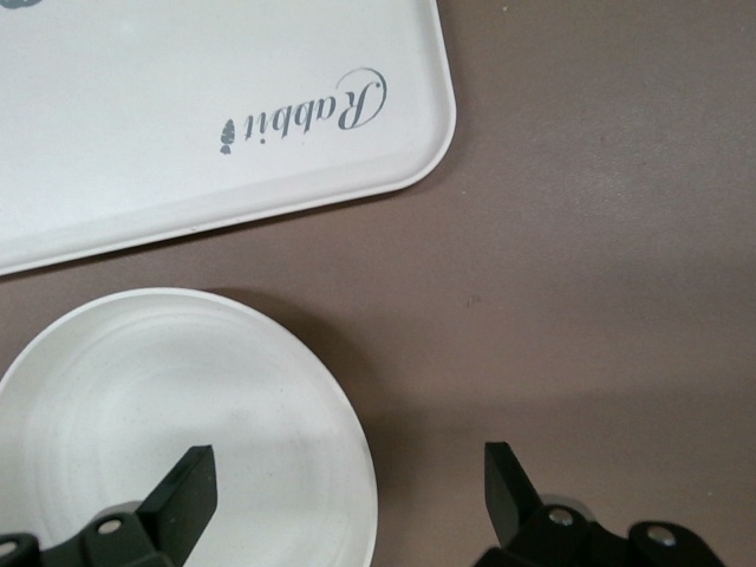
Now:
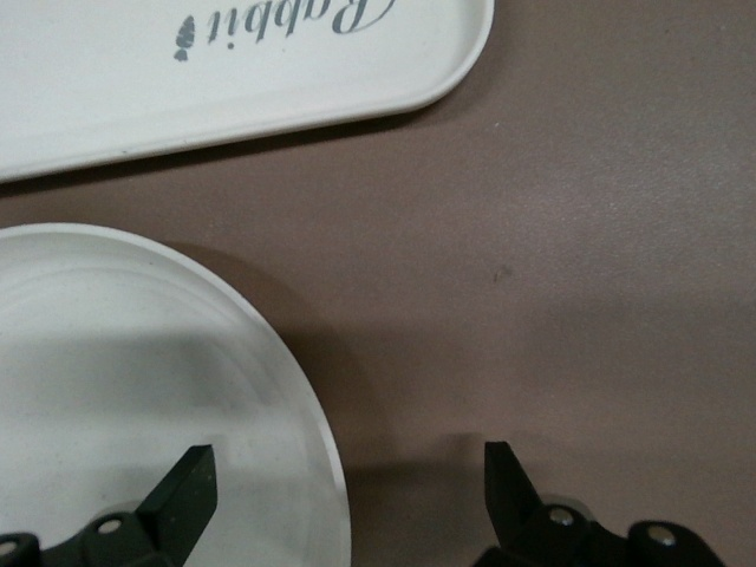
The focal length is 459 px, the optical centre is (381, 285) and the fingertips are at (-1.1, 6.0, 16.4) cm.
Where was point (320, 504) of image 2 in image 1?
[345, 455]
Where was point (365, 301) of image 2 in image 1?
[375, 325]
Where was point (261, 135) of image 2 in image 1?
[290, 210]
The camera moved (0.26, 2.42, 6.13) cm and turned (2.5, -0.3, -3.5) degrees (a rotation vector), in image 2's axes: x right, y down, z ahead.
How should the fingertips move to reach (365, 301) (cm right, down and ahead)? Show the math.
Same point in image 1: (375, 325)
Lens distortion: small
Corrected for the turn = (375, 325) rotated by (-2.5, 0.3, 3.5) degrees = (374, 345)
Disparity in y = 345 - 301 = 44 px
Pixels from centre = 345 - 285 = 60 px
Depth = (focal length · move down - pixels from centre · move ahead) / disparity = (459 · 2.42 - 60 · 6.13) / 44 = (1110.78 - 367.8) / 44 = 742.98 / 44 = 16.9 cm
Right of the camera = (x - centre x) · depth / focal length = (365 - 381) · 16.9 / 459 = -0.6 cm
Down from the camera = (y - centre y) · depth / focal length = (301 - 285) · 16.9 / 459 = 0.6 cm
From the fingertips = (right, down, depth) - fingertips = (-0.6, 0.6, 16.9) - (-1.1, 6.0, 16.4) = (0.5, -5.4, 0.5) cm
Between the fingers? no
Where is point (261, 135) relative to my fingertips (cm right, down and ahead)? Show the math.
Same point in image 1: (290, 210)
Lens distortion: small
Corrected for the turn = (290, 210) rotated by (-2.5, 0.3, 3.5) degrees = (297, 225)
Disparity in y = 225 - 135 = 90 px
Pixels from centre = 225 - 285 = -60 px
Depth = (focal length · move down - pixels from centre · move ahead) / disparity = (459 · 2.42 - (-60) · 6.13) / 90 = (1110.78 - (-367.8)) / 90 = 1478.58 / 90 = 16.4 cm
Right of the camera = (x - centre x) · depth / focal length = (261 - 381) · 16.4 / 459 = -4.3 cm
Down from the camera = (y - centre y) · depth / focal length = (135 - 285) · 16.4 / 459 = -5.4 cm
From the fingertips = (right, down, depth) - fingertips = (-4.3, -5.4, 16.4) - (-1.1, 6.0, 16.4) = (-3.2, -11.4, 0.0) cm
Between the fingers? no
